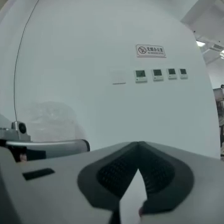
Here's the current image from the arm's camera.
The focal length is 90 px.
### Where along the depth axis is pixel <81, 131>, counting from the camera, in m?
Roughly 0.572 m.

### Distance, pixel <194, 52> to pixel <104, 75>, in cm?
They're about 91.6 cm apart.

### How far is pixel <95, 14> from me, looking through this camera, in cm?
Roughly 56.9 cm from the viewpoint.

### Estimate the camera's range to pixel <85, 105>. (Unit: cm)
Somewhere near 57.5 cm.

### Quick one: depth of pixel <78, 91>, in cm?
It's roughly 57.3 cm from the lens.

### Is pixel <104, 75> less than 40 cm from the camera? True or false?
False

